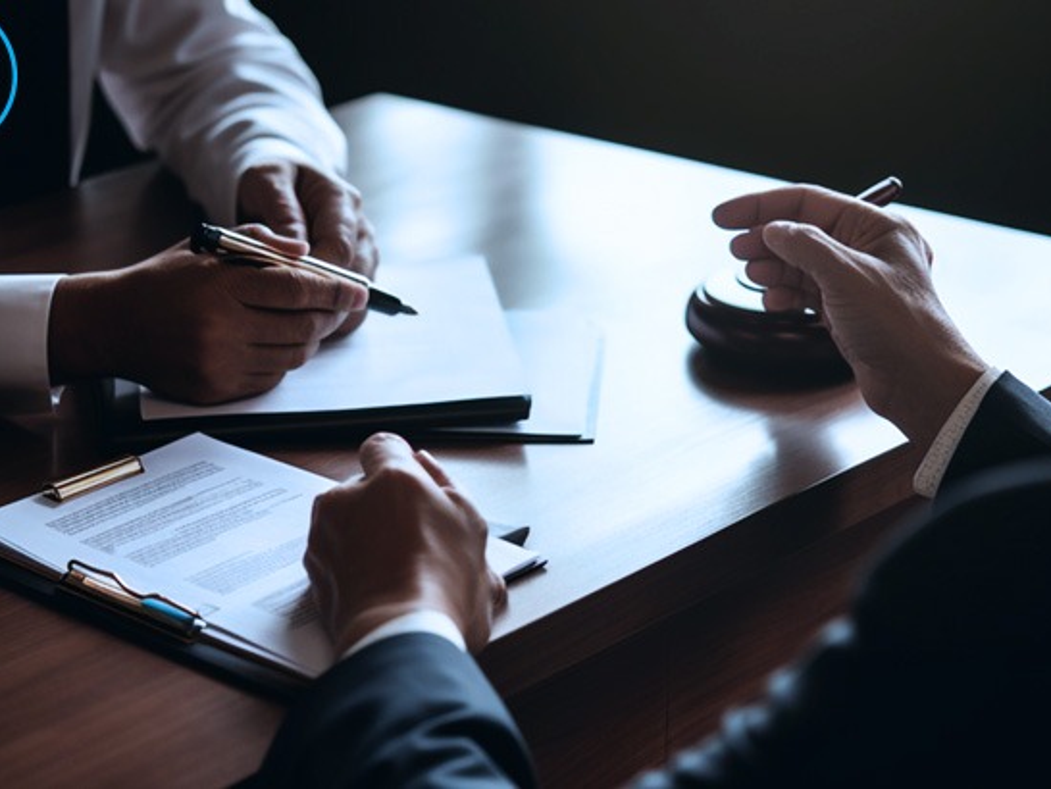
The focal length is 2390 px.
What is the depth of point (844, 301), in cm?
132.9
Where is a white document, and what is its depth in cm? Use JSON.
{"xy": [201, 543], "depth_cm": 118.1}
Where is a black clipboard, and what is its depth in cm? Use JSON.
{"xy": [139, 626], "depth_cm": 112.7}
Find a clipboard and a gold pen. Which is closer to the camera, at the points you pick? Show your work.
Clipboard: pixel (151, 603), depth ≈ 112.5 cm
Gold pen: pixel (293, 260), depth ≈ 136.3 cm
Depths: 112.5 < 136.3
Closer to the camera: clipboard
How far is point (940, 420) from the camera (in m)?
1.28
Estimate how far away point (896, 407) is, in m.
1.30
